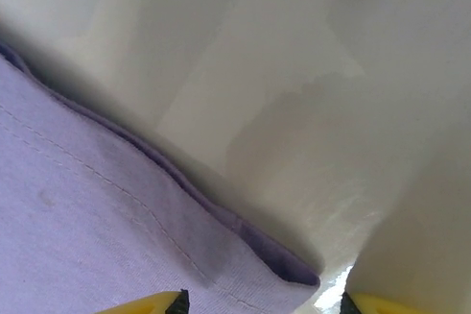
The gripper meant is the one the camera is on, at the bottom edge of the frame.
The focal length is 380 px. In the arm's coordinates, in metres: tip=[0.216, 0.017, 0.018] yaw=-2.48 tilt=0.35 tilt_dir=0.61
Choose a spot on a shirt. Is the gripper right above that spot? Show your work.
Shirt: pixel (51, 253)
Where the gripper would land: (269, 303)
Gap right in the image ≈ -0.076 m
Gap up in the image ≈ -0.004 m
Image right, in the arm's axes = (cos(yaw), sin(yaw)) = (cos(-2.48), sin(-2.48)) = (-0.789, -0.614)
Image up, in the arm's axes = (-sin(yaw), cos(yaw)) = (0.614, -0.789)
Move = gap right × image right + gap up × image up = -0.076 × (-0.789, -0.614) + (-0.004) × (0.614, -0.789) = (0.058, 0.050) m
Goal = tip + move = (0.216, 0.017) + (0.058, 0.050) = (0.274, 0.067) m
Distance to move = √(0.058² + 0.050²) = 0.077 m
Lined up (within 0.02 m)? 0.077 ≥ 0.02, so no
